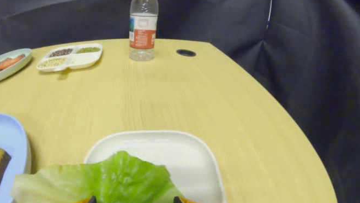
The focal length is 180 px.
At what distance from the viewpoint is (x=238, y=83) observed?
40.9 centimetres

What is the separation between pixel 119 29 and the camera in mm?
652

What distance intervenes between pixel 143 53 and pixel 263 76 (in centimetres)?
67.5

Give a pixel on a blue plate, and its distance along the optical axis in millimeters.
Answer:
(6, 138), 145 millimeters

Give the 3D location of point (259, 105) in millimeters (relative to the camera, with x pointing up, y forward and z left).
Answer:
(-3, 340, -167)

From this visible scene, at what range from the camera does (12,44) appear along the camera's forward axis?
0.46 metres

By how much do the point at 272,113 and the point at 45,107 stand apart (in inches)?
16.76

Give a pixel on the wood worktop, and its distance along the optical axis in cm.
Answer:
(137,94), 29.8 cm

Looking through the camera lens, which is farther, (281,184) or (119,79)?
(119,79)

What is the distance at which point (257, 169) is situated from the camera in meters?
0.20

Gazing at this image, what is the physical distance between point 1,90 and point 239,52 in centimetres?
99.0

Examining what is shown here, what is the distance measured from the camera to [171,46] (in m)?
0.56

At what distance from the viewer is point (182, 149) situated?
0.680 ft

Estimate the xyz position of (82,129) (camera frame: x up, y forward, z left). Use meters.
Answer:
(-0.041, 0.208, 0.129)

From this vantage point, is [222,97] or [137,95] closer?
[137,95]

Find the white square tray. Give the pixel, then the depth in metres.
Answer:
(191, 160), 0.196 metres

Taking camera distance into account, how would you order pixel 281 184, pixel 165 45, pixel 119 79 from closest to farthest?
pixel 281 184, pixel 119 79, pixel 165 45

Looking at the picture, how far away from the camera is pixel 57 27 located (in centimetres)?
53.3

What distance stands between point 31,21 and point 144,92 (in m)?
0.67

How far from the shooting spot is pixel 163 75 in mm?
373

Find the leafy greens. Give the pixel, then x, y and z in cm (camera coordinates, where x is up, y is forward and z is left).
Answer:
(115, 198), at (-9.0, 11.6, 4.9)
